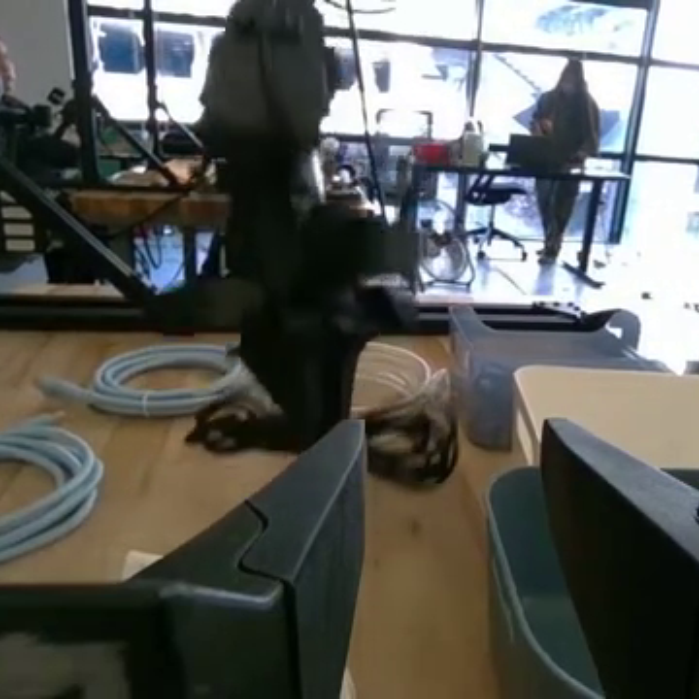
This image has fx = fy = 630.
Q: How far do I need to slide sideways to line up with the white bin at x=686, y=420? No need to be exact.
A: right 19 centimeters
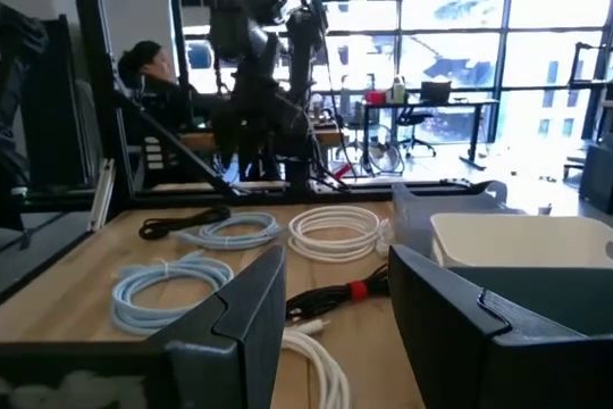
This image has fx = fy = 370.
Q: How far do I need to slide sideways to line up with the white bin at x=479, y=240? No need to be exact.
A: right 20 centimeters
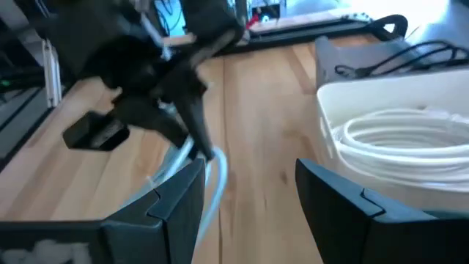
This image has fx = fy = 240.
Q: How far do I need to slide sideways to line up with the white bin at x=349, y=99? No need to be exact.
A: right 14 centimeters
